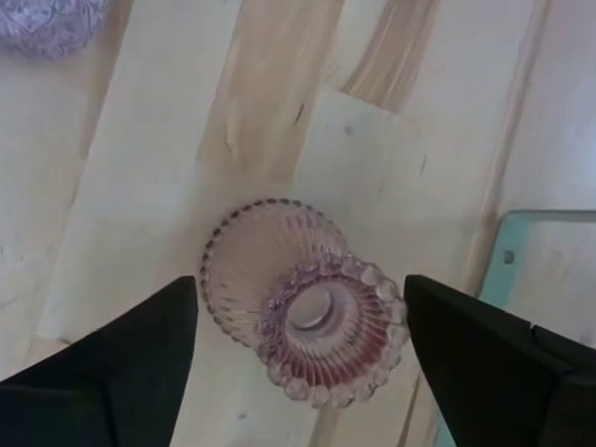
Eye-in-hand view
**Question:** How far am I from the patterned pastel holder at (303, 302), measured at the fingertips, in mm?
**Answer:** about 3 millimeters

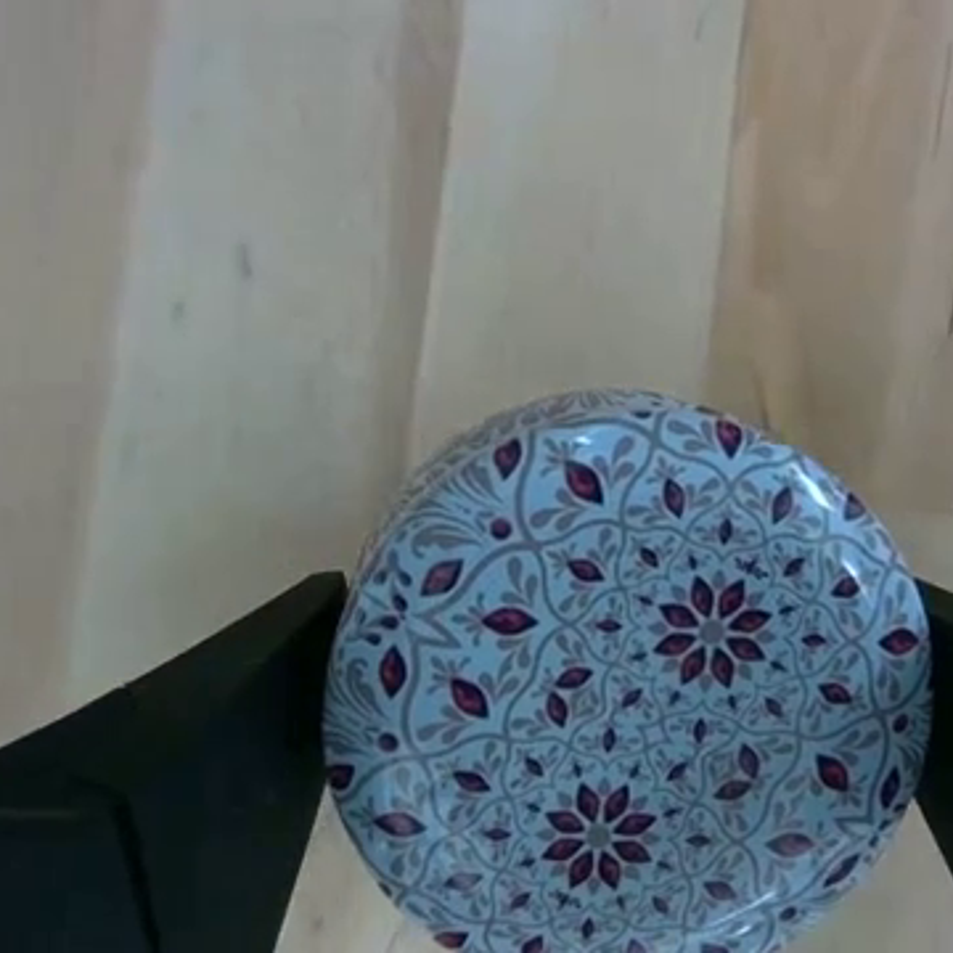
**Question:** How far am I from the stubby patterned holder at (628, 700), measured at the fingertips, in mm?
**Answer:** about 25 millimeters

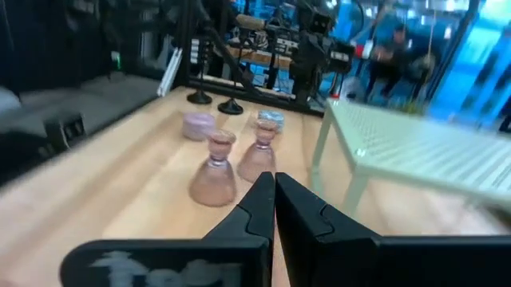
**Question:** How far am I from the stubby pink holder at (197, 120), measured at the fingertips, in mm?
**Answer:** about 402 millimeters

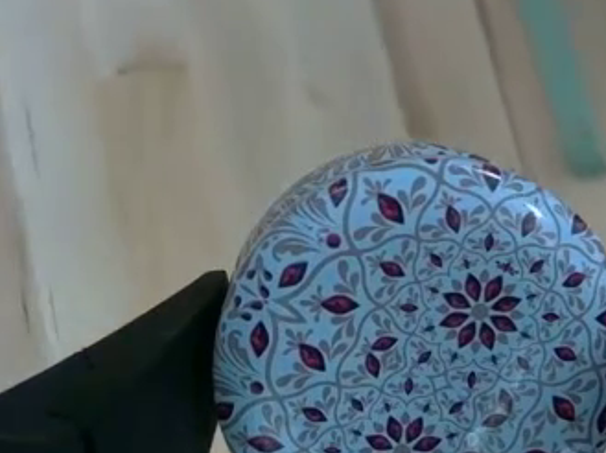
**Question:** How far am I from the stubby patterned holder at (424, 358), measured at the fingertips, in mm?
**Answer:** about 26 millimeters

